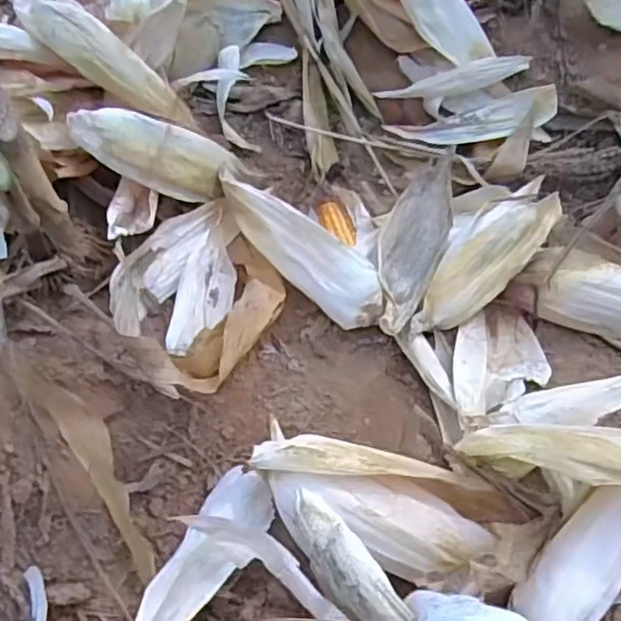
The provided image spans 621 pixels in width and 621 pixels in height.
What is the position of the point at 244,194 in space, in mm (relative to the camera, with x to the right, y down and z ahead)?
(-71, -124, 704)

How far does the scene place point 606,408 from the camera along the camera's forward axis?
64.7cm

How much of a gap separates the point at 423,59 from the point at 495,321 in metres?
0.438

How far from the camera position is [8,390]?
0.584 metres

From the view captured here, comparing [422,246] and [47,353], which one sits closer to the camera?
[47,353]

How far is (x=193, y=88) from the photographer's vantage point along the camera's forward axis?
35.63 inches

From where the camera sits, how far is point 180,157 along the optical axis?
71.4cm

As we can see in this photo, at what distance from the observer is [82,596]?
52.7 centimetres

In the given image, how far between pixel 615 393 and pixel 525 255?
165 millimetres

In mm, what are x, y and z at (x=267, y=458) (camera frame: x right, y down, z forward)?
(-37, 125, 555)

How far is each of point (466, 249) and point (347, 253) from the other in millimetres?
125

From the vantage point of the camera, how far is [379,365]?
2.257ft

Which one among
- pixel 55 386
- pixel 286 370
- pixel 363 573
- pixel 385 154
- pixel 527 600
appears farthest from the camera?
pixel 385 154

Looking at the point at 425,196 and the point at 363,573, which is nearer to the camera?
the point at 363,573

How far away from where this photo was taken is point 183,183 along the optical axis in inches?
28.25

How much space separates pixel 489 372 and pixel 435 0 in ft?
1.736

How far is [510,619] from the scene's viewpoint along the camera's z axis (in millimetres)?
375

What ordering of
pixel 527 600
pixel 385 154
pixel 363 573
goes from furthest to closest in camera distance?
pixel 385 154
pixel 527 600
pixel 363 573

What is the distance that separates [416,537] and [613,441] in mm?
169

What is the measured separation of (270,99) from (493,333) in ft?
1.455

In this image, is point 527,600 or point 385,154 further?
point 385,154

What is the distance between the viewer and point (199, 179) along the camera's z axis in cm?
73.0

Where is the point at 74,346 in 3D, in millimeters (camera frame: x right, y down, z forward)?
(-215, 33, 601)
